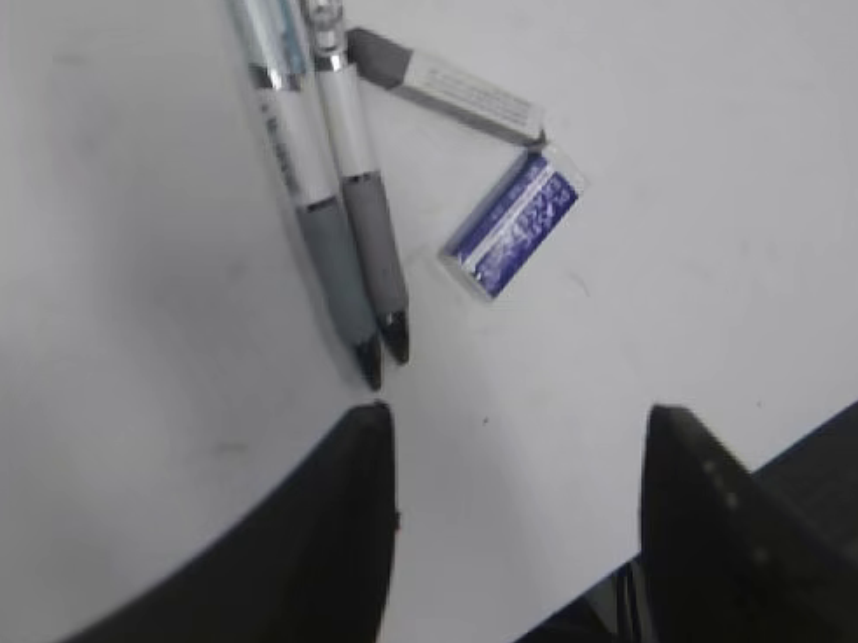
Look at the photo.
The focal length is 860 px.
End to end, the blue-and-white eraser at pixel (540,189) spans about 4.9 cm.
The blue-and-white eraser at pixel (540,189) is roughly 2.1 cm across.
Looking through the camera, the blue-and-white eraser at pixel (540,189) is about 25.4 cm away.
